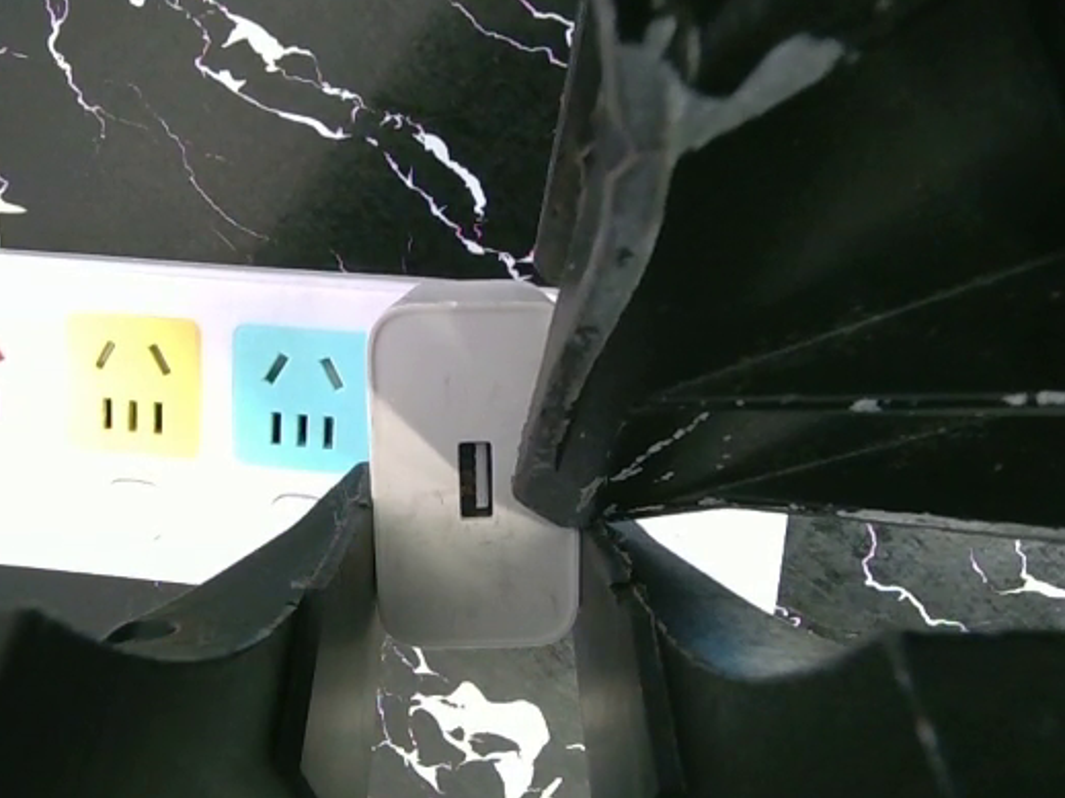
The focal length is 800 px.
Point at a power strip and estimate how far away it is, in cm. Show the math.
Location: (95, 415)
Opposite edges: (106, 574), (127, 261)
Apparent size = √((127 - 106)² + (574 - 261)²) = 314 px
Real size ≈ 7.7 cm
Distance from the camera = focal length · real size / apparent size = 800 · 7.7 / 314 = 19.6 cm
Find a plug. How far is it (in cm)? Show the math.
Location: (475, 569)
Opposite edges: (467, 285), (479, 645)
Apparent size = √((479 - 467)² + (645 - 285)²) = 360 px
Real size ≈ 5.5 cm
Distance from the camera = focal length · real size / apparent size = 800 · 5.5 / 360 = 12.2 cm
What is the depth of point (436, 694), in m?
0.228
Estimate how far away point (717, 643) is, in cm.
7.3
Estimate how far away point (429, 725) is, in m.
0.230
